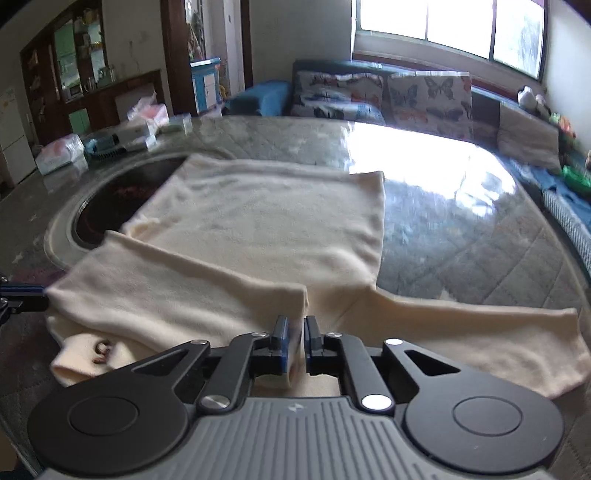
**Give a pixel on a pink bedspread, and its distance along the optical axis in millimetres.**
not found

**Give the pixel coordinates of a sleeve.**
(480, 343)

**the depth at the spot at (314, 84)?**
1582 millimeters

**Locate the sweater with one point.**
(259, 236)

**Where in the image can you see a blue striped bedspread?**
blue striped bedspread not found

